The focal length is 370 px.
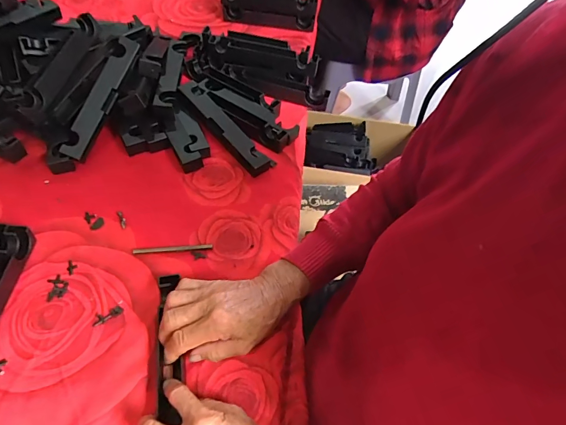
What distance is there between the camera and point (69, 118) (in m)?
0.56

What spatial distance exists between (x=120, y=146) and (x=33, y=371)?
0.32 meters

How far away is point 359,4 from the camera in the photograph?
3.498 feet

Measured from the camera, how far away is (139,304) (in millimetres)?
431

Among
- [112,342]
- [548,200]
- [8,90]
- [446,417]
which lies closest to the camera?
[548,200]

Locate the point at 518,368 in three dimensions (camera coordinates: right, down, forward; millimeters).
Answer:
(114, 75, 180)

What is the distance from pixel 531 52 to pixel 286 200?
356 mm

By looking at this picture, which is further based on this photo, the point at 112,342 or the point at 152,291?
the point at 152,291

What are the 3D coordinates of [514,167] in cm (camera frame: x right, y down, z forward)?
(13.1, -2.5, 21.2)

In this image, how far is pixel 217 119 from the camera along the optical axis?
0.58 meters

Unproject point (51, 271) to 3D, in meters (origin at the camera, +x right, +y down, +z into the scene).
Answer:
(-0.278, 0.070, 0.446)

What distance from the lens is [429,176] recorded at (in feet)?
0.98

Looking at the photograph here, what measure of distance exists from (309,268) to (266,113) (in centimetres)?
30.7

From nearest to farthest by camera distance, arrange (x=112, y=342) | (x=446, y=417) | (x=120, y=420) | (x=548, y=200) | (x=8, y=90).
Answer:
1. (x=548, y=200)
2. (x=446, y=417)
3. (x=120, y=420)
4. (x=112, y=342)
5. (x=8, y=90)

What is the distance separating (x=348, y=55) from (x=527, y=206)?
0.99m

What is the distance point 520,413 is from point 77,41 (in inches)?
27.18

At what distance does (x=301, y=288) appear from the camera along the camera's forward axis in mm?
396

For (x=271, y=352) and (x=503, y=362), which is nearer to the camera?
(x=503, y=362)

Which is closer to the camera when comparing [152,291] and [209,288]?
[209,288]

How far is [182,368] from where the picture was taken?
385mm

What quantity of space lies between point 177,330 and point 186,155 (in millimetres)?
272

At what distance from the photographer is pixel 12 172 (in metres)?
0.53

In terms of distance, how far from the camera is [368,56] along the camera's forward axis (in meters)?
1.05
